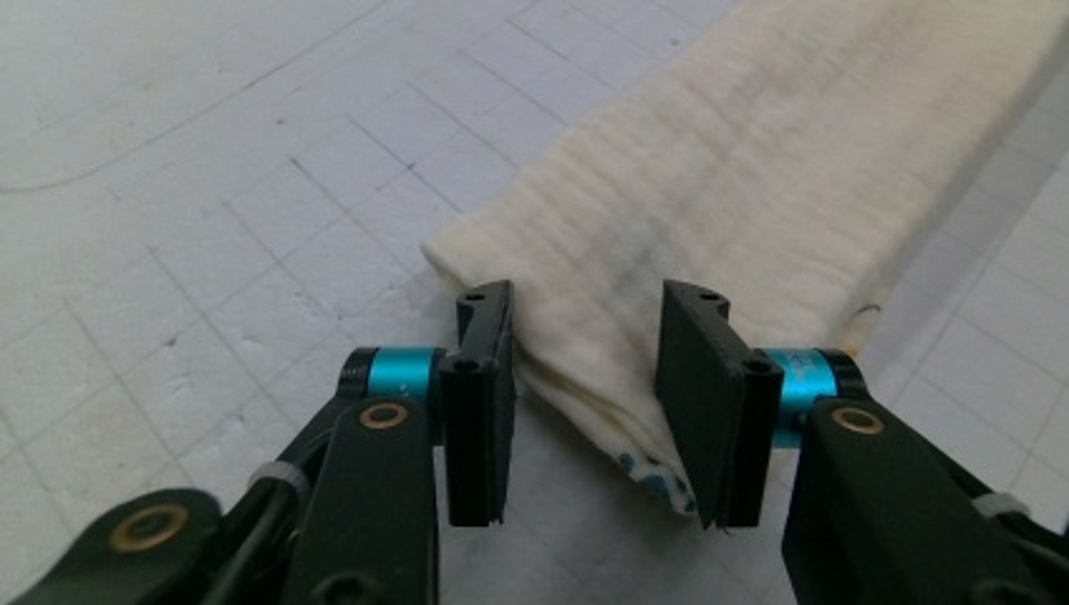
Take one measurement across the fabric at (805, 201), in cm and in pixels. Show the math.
True size ≈ 7.8 cm
Edges: (668, 63), (886, 283)
Size in pixels = √((886 − 668)² + (283 − 63)²) = 310 px
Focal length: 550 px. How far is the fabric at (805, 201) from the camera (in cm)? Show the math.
Distance = focal length × true size ÷ size in pixels = 550 × 7.8 ÷ 310 = 13.8 cm
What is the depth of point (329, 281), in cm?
12.3
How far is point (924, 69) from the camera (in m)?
0.16
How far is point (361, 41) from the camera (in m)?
0.16
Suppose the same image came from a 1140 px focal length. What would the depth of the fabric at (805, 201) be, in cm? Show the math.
Distance = focal length × true size ÷ size in pixels = 1140 × 7.8 ÷ 310 = 28.7 cm
